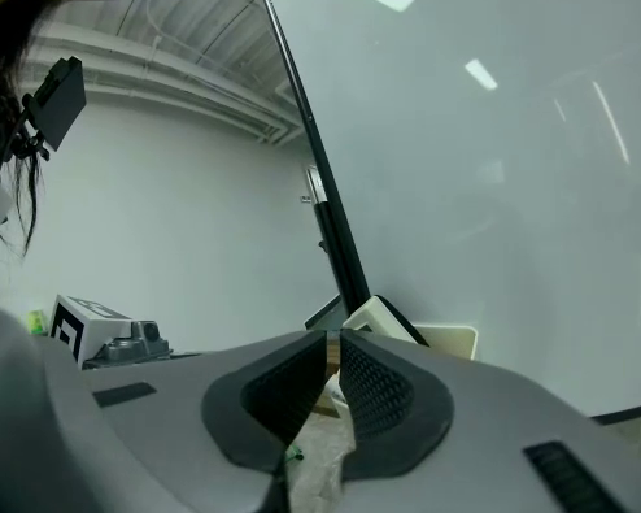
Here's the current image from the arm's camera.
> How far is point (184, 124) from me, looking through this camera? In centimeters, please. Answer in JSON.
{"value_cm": 131.7}
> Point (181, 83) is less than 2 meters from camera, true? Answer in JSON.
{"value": true}
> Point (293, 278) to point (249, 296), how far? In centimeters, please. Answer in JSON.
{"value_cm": 57.3}
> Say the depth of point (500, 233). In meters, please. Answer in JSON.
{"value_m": 0.119}
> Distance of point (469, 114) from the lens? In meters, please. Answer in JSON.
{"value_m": 0.108}
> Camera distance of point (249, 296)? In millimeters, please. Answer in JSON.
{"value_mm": 1614}
